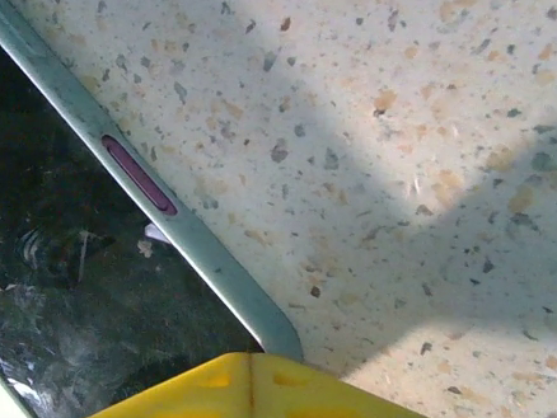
- how far is the spot at 520,174 from the spot at 276,229 in real life
- ~4.3 cm
- What depth would a depth sensor at the camera report for the spot at 420,135?
- ~8.3 cm
- Is the spot at 515,238 nearer the camera than the spot at 92,94, or is it the reverse?
- the spot at 515,238
- Camera-to-spot at 117,394 range?
- ~11.6 cm
- how far away is the spot at 276,229 from the camera in this shot
- ~9.7 cm
- Depth to the spot at 520,174, please.
- ~7.9 cm
